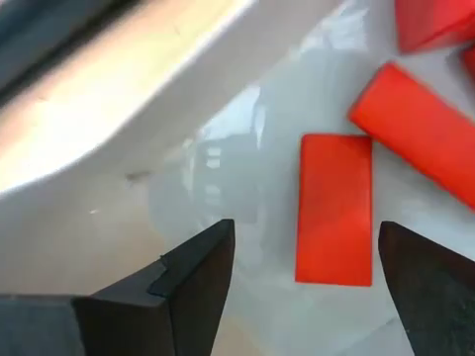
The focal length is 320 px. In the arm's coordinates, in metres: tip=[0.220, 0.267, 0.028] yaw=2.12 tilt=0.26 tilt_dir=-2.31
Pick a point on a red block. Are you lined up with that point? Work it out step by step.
Red block: pixel (334, 209)
Spot straight below the gripper: (306, 218)
Gap right in the picture: about 0.012 m
Gap up in the picture: about 0.004 m
Picture right, in the arm's axes = (cos(yaw), sin(yaw)) = (cos(2.12), sin(2.12)) = (-0.522, 0.853)
Picture up, in the arm's axes = (-sin(yaw), cos(yaw)) = (-0.853, -0.522)
Move = gap right * picture right + gap up * picture up = 0.012 * (-0.522, 0.853) + 0.004 * (-0.853, -0.522) = (-0.010, 0.008) m
New position = tip + move = (0.220, 0.267) + (-0.010, 0.008) = (0.210, 0.275) m
Length of the move = sqrt((-0.010)^2 + 0.008^2) = 0.013 m
Lined up (within 0.02 m)? 0.013 < 0.02, so yes
